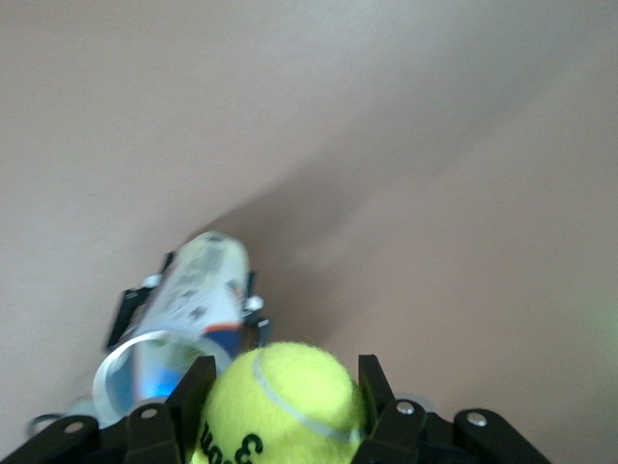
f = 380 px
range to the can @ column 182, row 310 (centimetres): 25
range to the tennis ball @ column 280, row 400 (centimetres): 12
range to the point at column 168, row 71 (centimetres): 36
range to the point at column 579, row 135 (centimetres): 42
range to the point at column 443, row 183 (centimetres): 42
